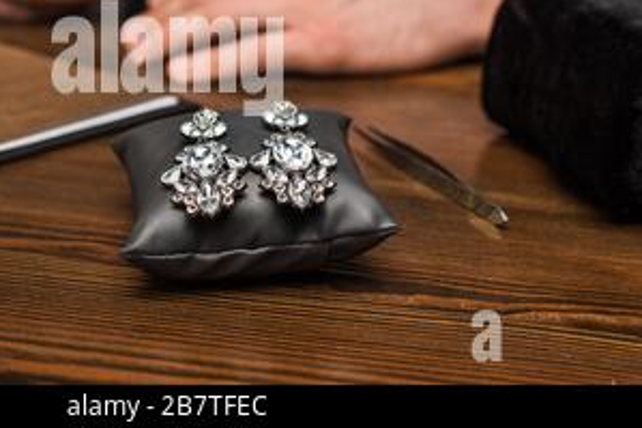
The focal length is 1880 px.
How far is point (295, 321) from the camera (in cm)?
57.0
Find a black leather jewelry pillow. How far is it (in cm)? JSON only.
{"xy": [250, 214], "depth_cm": 57.8}
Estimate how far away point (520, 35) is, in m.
0.688
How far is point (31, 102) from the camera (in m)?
0.729
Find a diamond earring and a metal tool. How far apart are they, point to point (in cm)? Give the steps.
Diamond earring: at (205, 168), depth ≈ 57.6 cm
Metal tool: at (432, 175), depth ≈ 66.7 cm
Difference across the image ≈ 8.3 cm
Depth difference = 66.7 − 57.6 = 9.1 cm
Total distance = √(difference across the image² + depth difference²) = √(8.3² + 9.1²) = 12.3 cm
